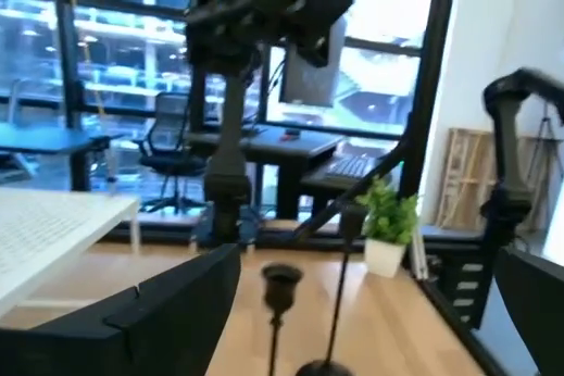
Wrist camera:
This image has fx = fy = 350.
### What's the remaining forward stroke to the black holder located at 324,375?
19.4 centimeters

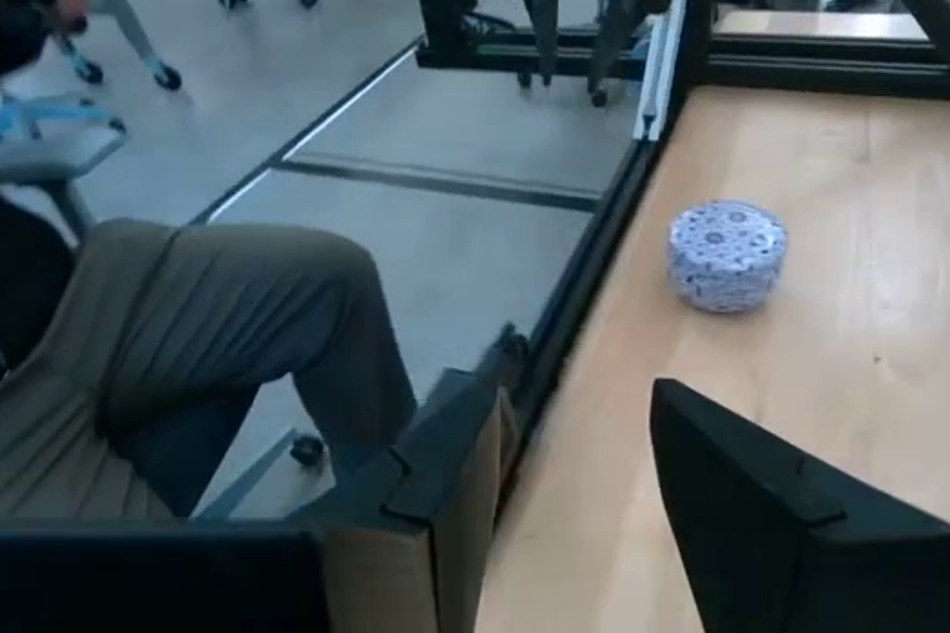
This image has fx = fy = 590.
### What's the remaining forward stroke to the patterned grey disc located at 729,236?
20.4 centimeters

